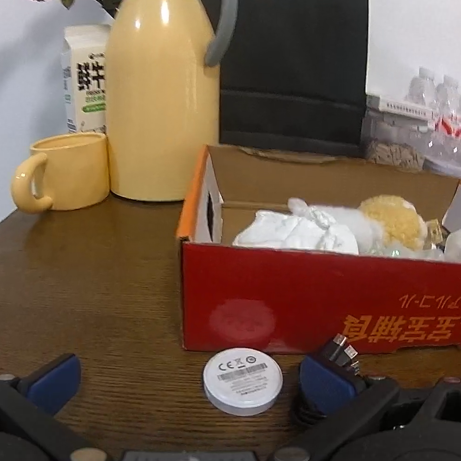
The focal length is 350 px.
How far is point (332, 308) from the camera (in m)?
0.17
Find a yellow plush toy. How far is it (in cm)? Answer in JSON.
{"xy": [391, 220], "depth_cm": 22.2}
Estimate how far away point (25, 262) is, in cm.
28.7
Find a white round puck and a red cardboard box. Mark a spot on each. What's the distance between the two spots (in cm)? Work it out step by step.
White round puck: at (243, 381), depth ≈ 16.6 cm
Red cardboard box: at (356, 304), depth ≈ 16.5 cm
Offset across the image ≈ 7.0 cm
Depth offset = 16.6 − 16.5 = 0.1 cm
Distance = √(offset across the image² + depth offset²) = √(7.0² + 0.1²) = 7.0 cm
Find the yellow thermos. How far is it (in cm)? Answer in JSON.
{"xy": [163, 90], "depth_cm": 33.2}
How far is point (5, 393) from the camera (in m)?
0.08
